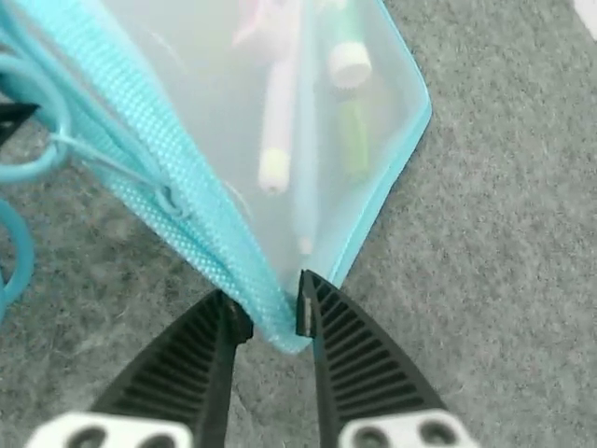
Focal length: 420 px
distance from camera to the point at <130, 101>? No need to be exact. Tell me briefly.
About 9 cm from the camera.

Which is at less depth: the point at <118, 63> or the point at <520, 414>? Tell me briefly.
The point at <118, 63>, it seems.

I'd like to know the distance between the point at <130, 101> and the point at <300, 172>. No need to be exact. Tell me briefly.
About 13 cm, straight-line.

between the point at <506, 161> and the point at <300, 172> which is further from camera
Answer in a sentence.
The point at <506, 161> is farther.

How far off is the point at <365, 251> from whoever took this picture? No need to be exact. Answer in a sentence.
It's roughly 22 cm from the lens.

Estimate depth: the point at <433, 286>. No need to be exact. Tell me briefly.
Looks like 23 cm.

